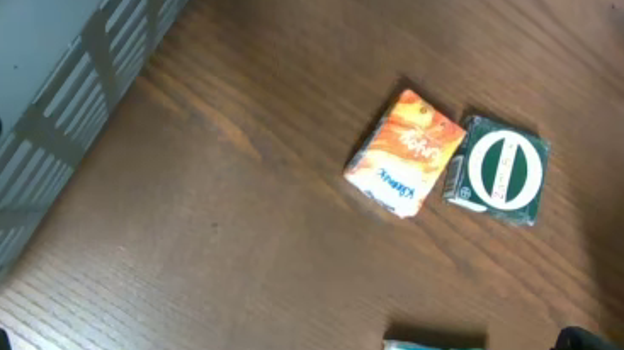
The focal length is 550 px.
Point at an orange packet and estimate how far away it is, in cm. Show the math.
Pixel: (398, 163)
Opposite edges: (375, 199), (437, 112)
Span in pixels = sqrt((437 - 375)**2 + (199 - 112)**2) = 107 px
Real span ~ 7.4 cm
Depth = focal length * real span / span in pixels = 550 * 7.4 / 107 = 38.0 cm
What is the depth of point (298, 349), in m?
0.374
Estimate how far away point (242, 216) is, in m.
0.379
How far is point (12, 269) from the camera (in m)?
0.350
